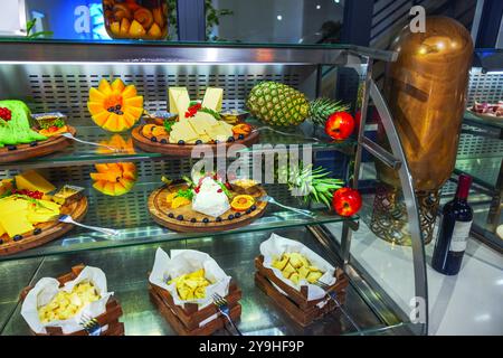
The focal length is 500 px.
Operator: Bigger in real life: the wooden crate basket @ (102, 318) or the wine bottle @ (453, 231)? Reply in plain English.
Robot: Probably the wine bottle.
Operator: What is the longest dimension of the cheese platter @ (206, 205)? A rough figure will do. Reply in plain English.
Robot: It comes to about 0.3 metres.
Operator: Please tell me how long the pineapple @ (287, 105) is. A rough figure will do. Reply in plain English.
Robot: Roughly 0.3 metres at its longest.
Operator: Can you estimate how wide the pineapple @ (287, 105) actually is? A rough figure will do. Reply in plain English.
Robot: I'd put it at 0.1 metres.
